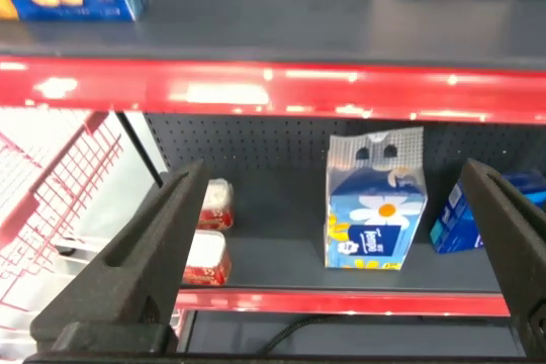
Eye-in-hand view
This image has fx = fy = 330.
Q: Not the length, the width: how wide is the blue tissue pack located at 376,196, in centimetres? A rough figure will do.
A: 14 cm
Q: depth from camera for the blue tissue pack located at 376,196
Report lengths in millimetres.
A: 452 mm
